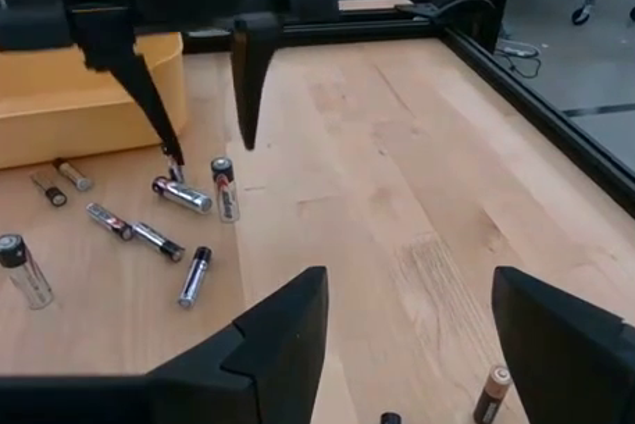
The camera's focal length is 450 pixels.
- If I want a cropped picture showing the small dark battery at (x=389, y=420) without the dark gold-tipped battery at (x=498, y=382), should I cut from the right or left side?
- right
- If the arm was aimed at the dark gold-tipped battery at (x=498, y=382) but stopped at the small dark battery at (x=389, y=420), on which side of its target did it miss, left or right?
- left
